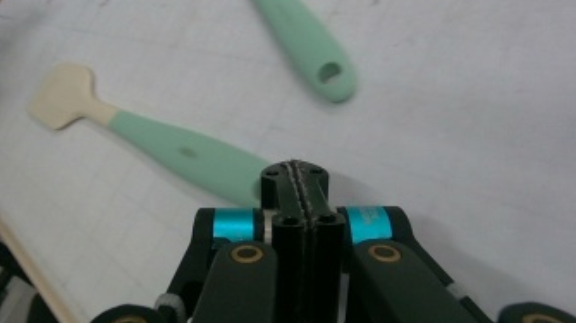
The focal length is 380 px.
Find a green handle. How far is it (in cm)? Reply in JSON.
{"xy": [315, 52], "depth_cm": 12.9}
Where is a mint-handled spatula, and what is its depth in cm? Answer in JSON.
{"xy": [208, 162], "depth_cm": 13.9}
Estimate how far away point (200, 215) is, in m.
0.087
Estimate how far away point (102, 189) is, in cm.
16.9
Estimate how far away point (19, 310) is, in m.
1.246
